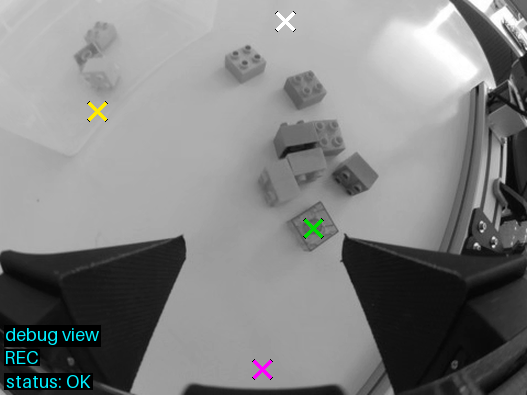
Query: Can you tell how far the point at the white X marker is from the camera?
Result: About 26.7 centimetres
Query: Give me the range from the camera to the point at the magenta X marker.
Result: About 19.7 centimetres
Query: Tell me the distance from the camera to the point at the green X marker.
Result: About 20.3 centimetres
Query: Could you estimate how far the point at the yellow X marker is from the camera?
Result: About 21.1 centimetres
